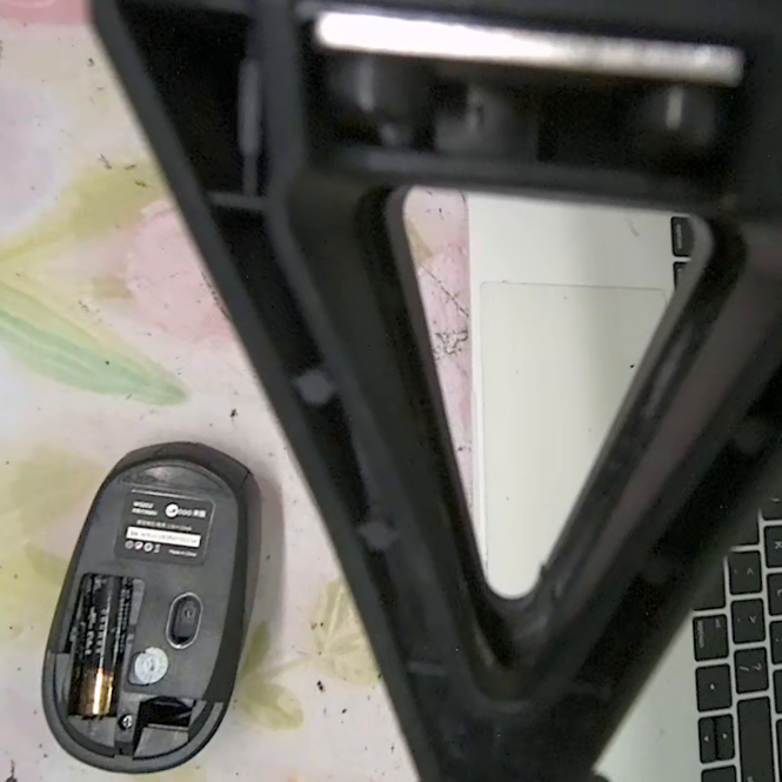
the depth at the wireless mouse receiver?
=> 25.4 cm
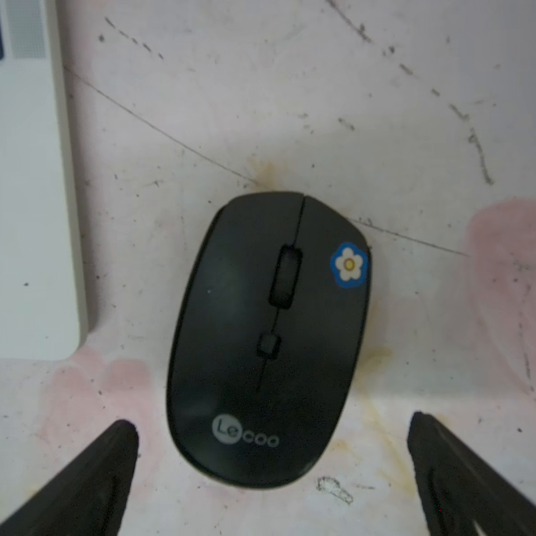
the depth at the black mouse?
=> 9.1 cm
